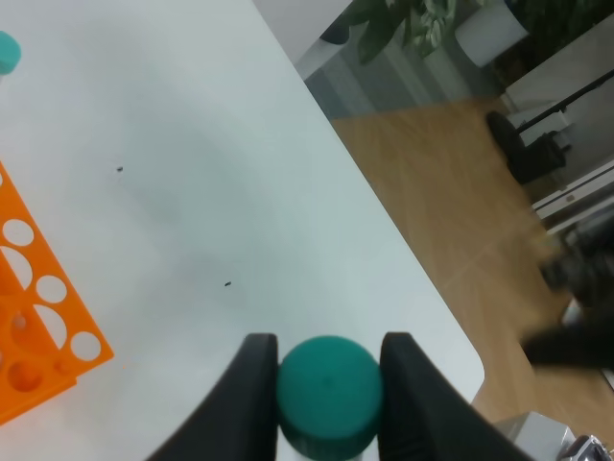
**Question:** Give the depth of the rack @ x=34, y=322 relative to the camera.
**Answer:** I'd estimate 32.4 centimetres.

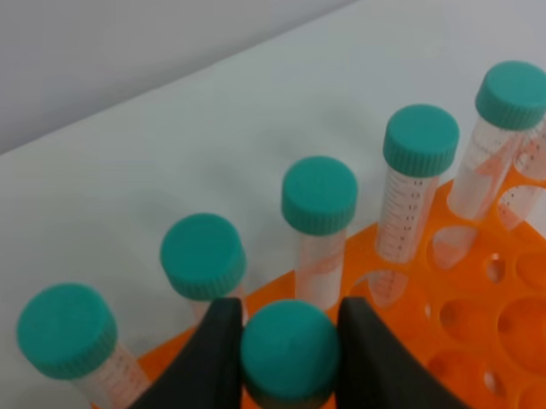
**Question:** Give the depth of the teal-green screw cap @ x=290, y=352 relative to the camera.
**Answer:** I'd estimate 10.4 centimetres.

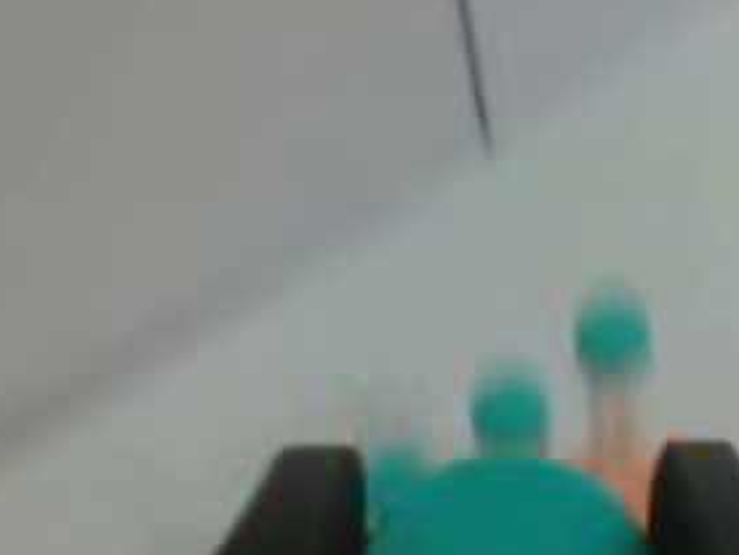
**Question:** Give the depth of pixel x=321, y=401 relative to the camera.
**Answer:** I'd estimate 62.9 centimetres.

